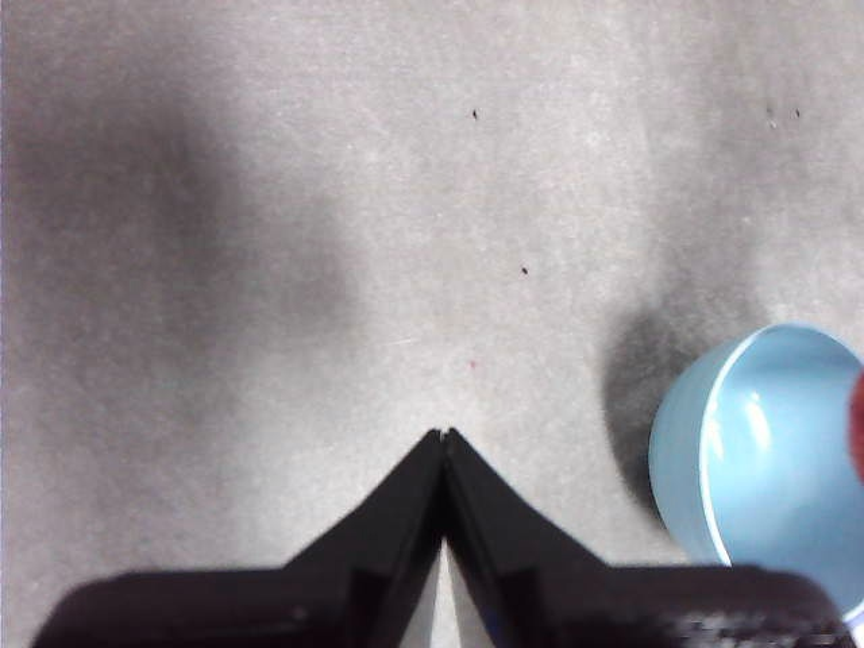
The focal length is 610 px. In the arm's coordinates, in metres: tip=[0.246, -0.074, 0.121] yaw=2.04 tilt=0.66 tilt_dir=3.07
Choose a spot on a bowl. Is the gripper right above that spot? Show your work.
Bowl: at (764, 458)
Where the gripper would land: (331, 462)
Error right in the picture ≈ 0.224 m
Error up in the picture ≈ -0.002 m
Picture right, in the arm's axes = (cos(yaw), sin(yaw)) = (cos(2.04), sin(2.04)) = (-0.452, 0.892)
Picture up, in the arm's axes = (-sin(yaw), cos(yaw)) = (-0.892, -0.452)
Move = error right × picture right + error up × picture up = 0.224 × (-0.452, 0.892) + (-0.002) × (-0.892, -0.452) = (-0.099, 0.201) m
Target = tip + move = (0.246, -0.074) + (-0.099, 0.201) = (0.147, 0.127) m
Length of the move = √((-0.099)² + 0.201²) = 0.224 m
Lined up (within 0.02 m)? 0.224 ≥ 0.02, so no
